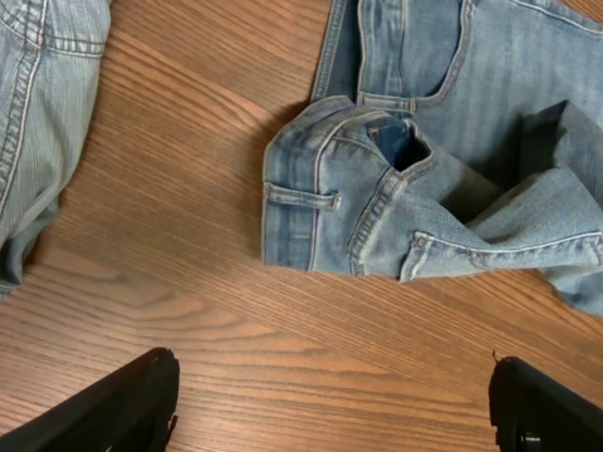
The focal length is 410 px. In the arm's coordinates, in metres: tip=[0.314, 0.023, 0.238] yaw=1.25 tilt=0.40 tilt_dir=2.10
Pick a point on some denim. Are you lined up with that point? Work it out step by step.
Denim: pixel (19, 48)
Spot straight below the gripper: (254, 222)
Offset right in the image: about -0.140 m
Offset up in the image: about 0.116 m
Image right, in the arm's axes = (cos(yaw), sin(yaw)) = (cos(1.25), sin(1.25)) = (0.315, 0.949)
Image up, in the arm's axes = (-sin(yaw), cos(yaw)) = (-0.949, 0.315)
Move = offset right * image right + offset up * image up = -0.140 * (0.315, 0.949) + 0.116 * (-0.949, 0.315) = (-0.154, -0.096) m
Target = tip + move = (0.314, 0.023) + (-0.154, -0.096) = (0.160, -0.073) m
Length of the move = sqrt((-0.154)^2 + (-0.096)^2) = 0.181 m
Lined up (within 0.02 m)? 0.181 >= 0.02, so no
